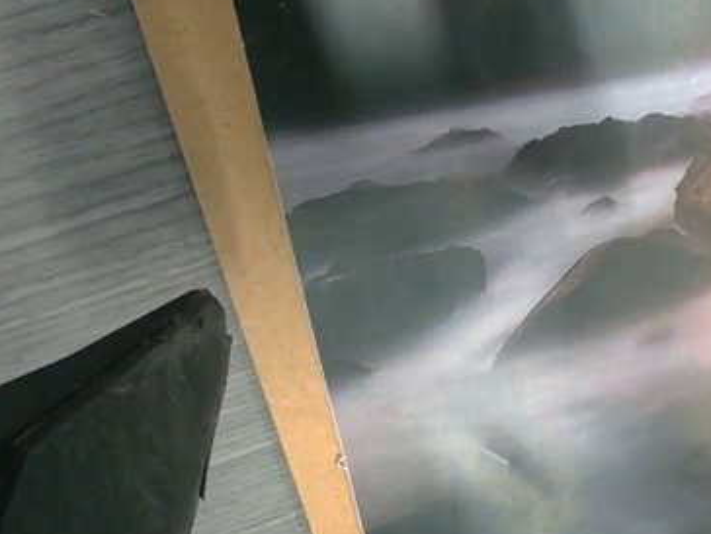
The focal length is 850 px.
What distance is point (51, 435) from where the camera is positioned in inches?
3.75

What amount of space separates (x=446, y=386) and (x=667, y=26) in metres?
0.09

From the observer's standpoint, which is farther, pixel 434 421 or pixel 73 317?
pixel 434 421

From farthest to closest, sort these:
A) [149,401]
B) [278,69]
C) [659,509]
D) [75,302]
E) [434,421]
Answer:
1. [659,509]
2. [434,421]
3. [75,302]
4. [278,69]
5. [149,401]

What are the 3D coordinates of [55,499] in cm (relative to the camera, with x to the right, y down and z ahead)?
(-3.1, 2.4, 9.7)

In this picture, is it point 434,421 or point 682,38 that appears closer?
point 682,38

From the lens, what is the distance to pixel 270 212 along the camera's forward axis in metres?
0.16

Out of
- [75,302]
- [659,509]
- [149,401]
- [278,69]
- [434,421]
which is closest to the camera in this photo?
[149,401]

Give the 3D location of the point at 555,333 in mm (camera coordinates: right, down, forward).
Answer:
(46, 15, 189)

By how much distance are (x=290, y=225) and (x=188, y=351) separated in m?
0.04

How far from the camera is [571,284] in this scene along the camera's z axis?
18.2 centimetres

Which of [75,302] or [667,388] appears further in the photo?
[667,388]

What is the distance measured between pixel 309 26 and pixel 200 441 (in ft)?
0.23

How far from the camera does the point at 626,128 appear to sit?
163mm

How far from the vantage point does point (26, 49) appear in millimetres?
144

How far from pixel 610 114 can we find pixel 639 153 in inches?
0.47

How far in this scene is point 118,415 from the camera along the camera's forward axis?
11.0 cm

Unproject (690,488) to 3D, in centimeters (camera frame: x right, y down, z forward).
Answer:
(9.3, 6.2, 22.7)

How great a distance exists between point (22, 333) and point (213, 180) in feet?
0.16

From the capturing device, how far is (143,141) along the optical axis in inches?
6.13

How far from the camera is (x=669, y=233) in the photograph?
179mm

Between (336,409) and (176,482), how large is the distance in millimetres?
65

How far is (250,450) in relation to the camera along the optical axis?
0.20 metres
